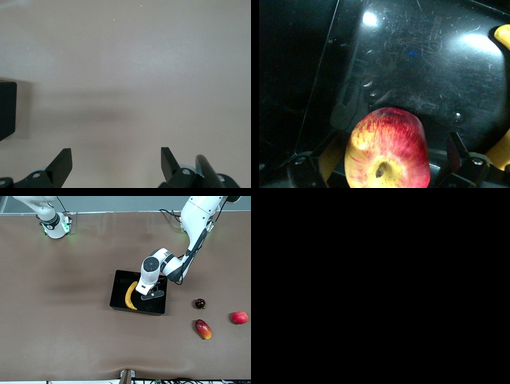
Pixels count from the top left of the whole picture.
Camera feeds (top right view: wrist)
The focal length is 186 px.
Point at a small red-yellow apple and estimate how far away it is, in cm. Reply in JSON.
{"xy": [387, 148], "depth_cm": 12.6}
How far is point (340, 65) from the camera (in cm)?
18.8
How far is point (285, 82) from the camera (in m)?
0.15
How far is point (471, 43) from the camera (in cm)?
17.6
